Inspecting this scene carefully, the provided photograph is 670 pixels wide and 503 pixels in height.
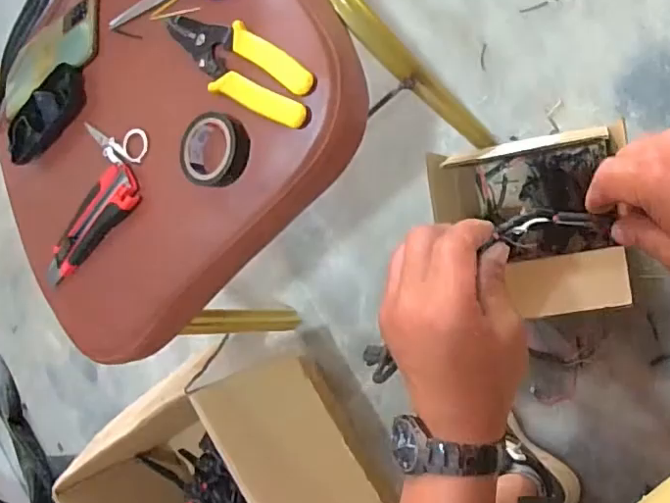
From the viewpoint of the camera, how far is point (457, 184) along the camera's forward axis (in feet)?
2.414

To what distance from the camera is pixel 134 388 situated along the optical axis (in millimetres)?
1141

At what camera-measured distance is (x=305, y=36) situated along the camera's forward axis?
428 millimetres

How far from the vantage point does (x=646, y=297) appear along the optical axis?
0.719m

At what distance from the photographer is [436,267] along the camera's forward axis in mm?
324

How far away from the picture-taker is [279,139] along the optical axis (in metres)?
0.433

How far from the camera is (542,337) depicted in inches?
30.20

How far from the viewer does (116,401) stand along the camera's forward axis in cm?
116.8

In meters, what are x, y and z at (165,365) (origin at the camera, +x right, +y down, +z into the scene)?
(-0.327, 0.203, 1.085)

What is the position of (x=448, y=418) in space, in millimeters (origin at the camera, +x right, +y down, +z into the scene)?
(60, 92, 320)

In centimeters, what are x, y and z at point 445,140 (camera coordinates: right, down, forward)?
(15.2, -15.6, 82.7)

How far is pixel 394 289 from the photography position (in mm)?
346
